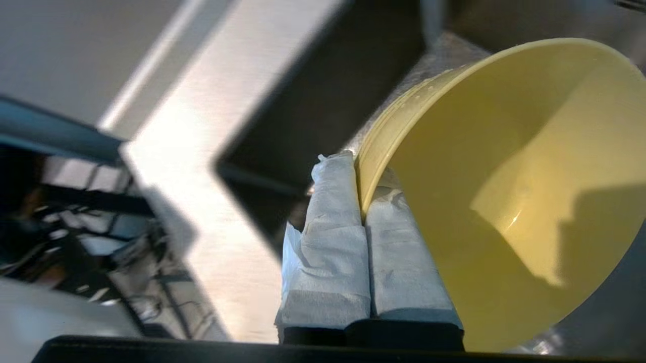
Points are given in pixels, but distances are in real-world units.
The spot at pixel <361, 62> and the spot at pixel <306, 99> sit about 104 mm from each other.
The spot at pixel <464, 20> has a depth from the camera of 522 mm.
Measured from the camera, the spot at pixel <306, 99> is 460 mm away.
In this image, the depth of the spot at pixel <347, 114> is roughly 539 mm.
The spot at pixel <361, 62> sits 483 mm from the camera.
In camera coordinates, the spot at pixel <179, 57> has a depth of 465 mm.
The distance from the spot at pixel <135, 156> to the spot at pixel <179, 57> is 159 mm.
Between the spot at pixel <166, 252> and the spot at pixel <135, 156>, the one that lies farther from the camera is the spot at pixel <166, 252>.
